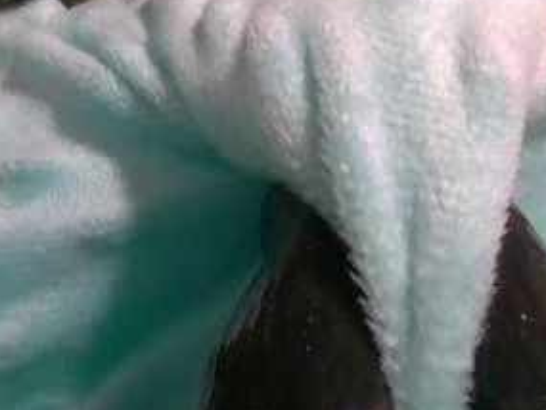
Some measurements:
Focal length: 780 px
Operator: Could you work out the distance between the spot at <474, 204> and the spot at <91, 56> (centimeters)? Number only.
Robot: 6.8
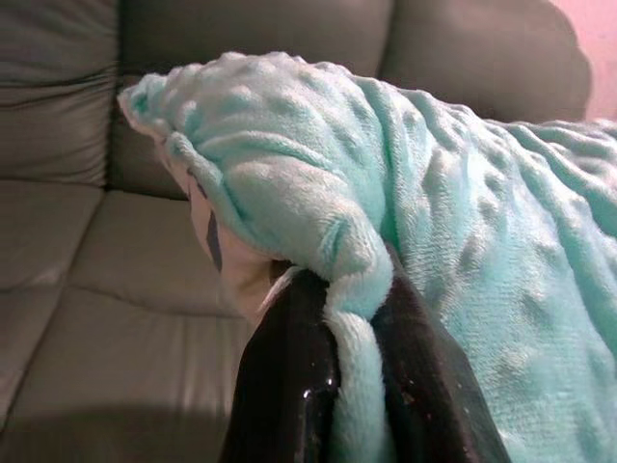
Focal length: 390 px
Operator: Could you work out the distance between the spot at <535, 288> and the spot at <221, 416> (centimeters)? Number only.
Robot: 45.3
